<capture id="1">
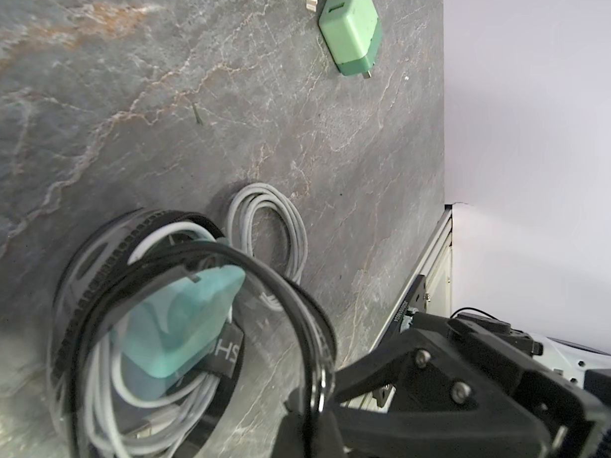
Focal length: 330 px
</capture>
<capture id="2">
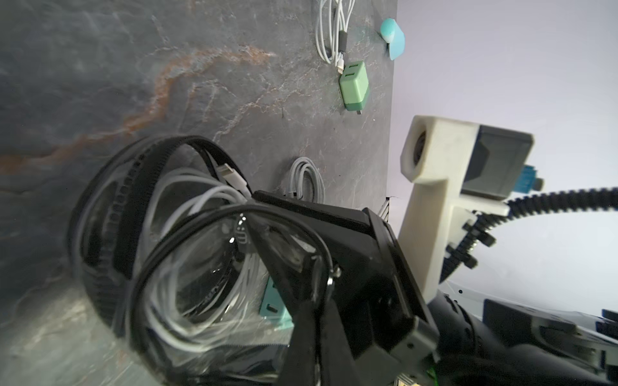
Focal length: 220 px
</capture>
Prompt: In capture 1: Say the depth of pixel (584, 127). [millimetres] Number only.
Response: 523

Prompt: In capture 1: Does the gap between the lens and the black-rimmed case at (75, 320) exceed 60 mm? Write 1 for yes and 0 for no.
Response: 1

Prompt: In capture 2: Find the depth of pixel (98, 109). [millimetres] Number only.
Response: 89

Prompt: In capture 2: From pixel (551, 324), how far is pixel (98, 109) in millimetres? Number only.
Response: 253

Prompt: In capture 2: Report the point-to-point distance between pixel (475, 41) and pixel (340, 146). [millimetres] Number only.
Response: 492

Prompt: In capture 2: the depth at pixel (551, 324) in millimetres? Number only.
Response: 126

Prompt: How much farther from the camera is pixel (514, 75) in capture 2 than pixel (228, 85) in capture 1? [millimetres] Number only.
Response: 330

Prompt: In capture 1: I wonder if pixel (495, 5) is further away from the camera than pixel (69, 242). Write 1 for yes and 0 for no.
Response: 1

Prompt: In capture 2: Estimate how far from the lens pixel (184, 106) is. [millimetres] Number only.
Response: 118

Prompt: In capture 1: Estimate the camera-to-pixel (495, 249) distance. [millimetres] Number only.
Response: 669

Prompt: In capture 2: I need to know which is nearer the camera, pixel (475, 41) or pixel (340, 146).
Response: pixel (340, 146)

